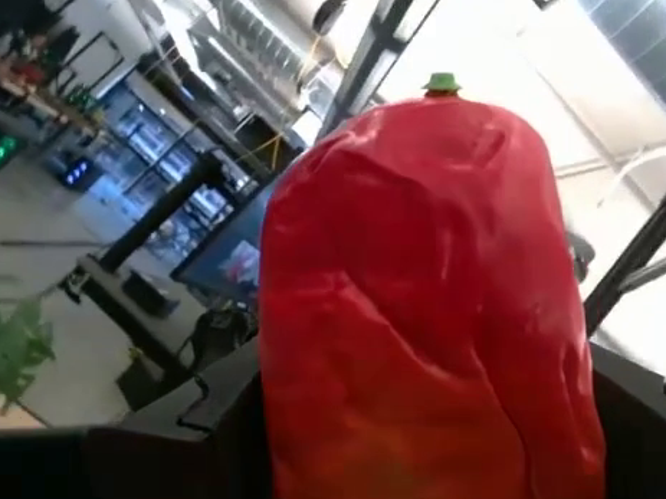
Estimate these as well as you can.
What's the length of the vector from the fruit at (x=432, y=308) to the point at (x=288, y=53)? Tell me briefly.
~4.21 meters

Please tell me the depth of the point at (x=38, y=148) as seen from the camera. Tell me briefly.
Approximately 4.59 meters.

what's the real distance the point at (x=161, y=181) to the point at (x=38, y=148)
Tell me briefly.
Roughly 1.10 meters in a straight line.

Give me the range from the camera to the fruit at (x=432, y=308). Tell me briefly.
About 0.07 meters from the camera.

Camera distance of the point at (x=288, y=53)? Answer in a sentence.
The depth is 3.93 meters.

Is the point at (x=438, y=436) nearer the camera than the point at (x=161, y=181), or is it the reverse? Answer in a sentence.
The point at (x=438, y=436) sits closer.

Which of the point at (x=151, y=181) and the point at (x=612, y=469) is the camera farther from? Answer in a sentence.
The point at (x=151, y=181) is further away.

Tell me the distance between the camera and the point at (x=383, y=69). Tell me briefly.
Around 2.31 meters.

